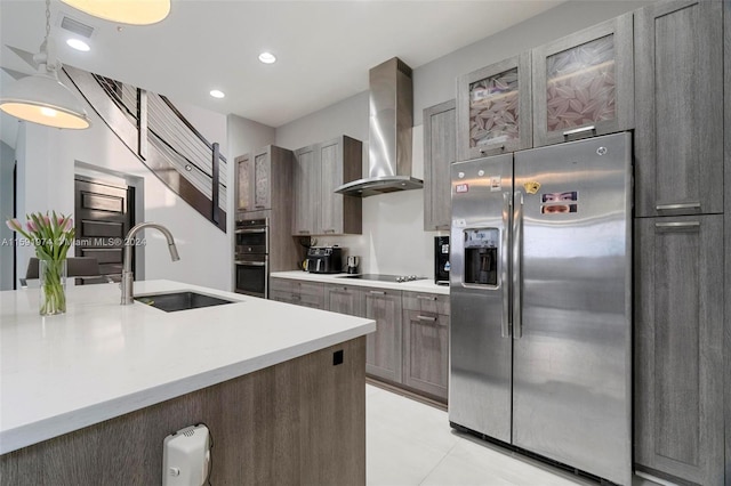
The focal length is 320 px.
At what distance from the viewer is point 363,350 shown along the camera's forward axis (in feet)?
4.02

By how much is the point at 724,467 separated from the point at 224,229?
18.4 feet

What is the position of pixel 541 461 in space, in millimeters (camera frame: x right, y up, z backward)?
(1028, -1274, -1890)

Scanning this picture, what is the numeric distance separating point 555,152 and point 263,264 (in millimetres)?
3212

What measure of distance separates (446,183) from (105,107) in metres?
4.26

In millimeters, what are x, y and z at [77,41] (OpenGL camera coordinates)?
(-2509, 1754, -2822)

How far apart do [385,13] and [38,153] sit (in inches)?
152

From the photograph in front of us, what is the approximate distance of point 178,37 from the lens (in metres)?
2.77

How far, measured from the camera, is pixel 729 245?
4.79 ft

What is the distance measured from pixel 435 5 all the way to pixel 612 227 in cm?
199

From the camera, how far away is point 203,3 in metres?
2.38

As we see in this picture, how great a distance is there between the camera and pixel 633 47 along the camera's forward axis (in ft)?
5.53

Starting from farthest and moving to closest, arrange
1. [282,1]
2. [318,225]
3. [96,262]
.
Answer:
[318,225]
[96,262]
[282,1]

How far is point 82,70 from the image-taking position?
3.44 m

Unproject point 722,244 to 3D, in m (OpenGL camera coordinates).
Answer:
(1.63, -0.01, -1.48)

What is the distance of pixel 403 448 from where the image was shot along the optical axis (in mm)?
2021

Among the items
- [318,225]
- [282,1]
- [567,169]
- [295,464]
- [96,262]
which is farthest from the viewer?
[318,225]

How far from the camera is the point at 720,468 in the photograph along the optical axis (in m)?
1.47

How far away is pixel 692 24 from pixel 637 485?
7.55ft

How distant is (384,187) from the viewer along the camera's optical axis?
10.9ft

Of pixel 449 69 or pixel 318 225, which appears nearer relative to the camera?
pixel 449 69

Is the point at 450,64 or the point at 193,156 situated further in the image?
the point at 193,156

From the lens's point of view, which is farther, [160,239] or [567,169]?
[160,239]
